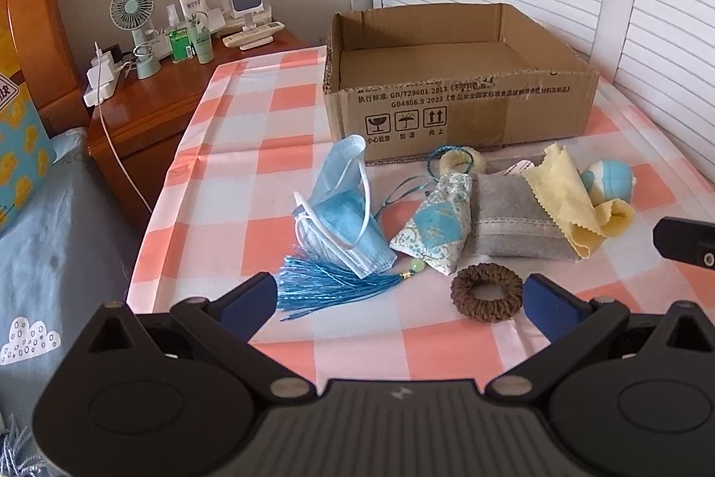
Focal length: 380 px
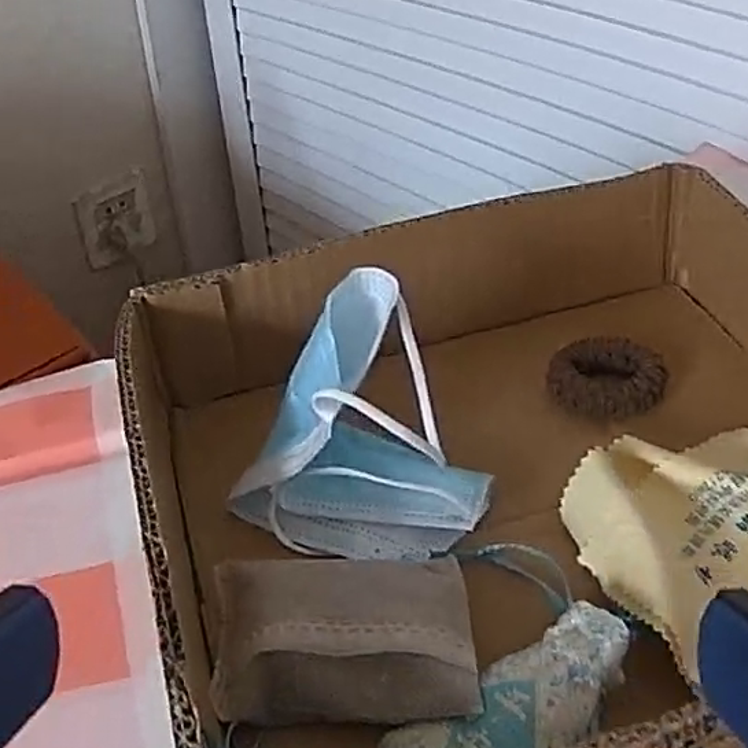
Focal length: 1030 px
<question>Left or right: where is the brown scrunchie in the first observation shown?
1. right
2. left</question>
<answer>1</answer>
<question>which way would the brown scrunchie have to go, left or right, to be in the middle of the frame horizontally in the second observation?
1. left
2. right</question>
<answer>1</answer>
